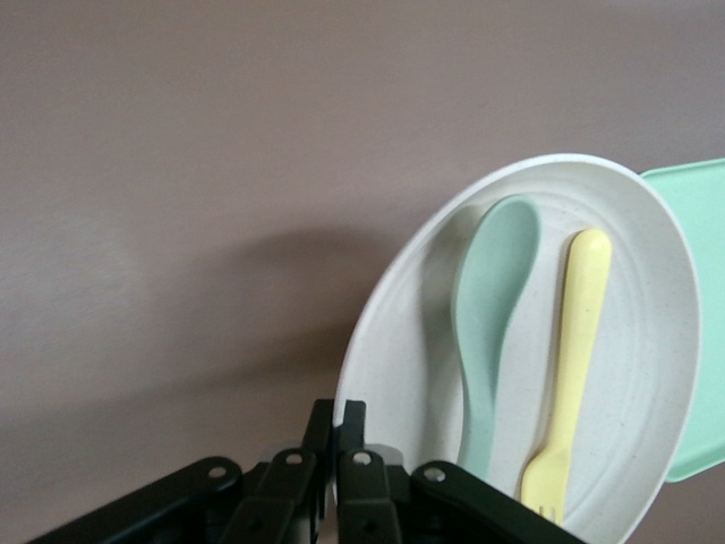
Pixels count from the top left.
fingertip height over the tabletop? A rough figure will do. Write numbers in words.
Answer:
twelve centimetres
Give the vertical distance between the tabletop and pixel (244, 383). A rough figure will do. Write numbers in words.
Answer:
zero centimetres
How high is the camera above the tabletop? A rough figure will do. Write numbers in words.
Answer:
twenty-eight centimetres
